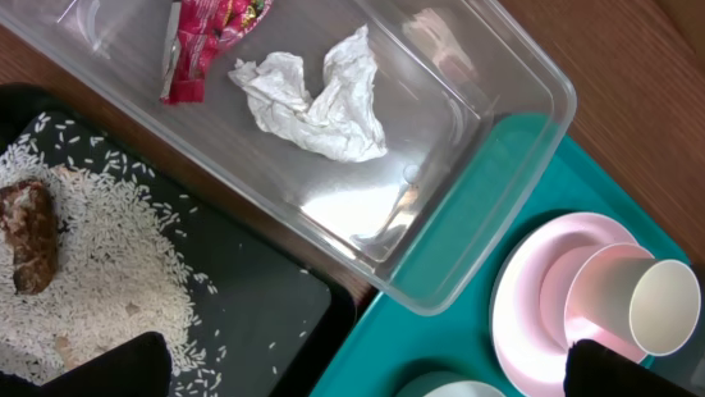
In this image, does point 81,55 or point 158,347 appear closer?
point 158,347

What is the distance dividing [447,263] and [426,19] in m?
0.184

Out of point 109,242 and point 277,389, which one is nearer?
point 109,242

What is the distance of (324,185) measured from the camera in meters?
0.334

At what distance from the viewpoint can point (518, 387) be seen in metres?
0.370

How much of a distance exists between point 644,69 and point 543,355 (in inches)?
12.25

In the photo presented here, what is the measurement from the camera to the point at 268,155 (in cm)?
32.3

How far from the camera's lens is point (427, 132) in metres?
0.354

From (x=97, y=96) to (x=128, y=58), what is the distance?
0.034 metres

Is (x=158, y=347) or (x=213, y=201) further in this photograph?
(x=213, y=201)

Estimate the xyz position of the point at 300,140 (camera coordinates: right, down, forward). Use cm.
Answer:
(-3.6, -4.0, 29.4)

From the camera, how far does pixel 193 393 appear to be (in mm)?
316

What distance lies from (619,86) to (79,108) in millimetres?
477

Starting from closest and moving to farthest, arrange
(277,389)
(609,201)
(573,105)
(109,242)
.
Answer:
(573,105) → (109,242) → (277,389) → (609,201)

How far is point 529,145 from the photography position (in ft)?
0.949

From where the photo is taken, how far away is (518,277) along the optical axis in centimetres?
37.5

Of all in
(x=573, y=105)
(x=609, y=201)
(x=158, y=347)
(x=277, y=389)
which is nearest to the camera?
(x=158, y=347)

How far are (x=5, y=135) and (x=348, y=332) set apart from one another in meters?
0.278

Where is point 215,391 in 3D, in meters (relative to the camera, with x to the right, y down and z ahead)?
(-0.105, 0.149, 0.320)

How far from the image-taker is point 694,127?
17.37 inches

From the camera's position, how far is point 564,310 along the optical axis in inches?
13.45

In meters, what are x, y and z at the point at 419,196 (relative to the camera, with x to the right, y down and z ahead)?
(0.057, -0.001, 0.353)

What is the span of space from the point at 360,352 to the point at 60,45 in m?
0.314
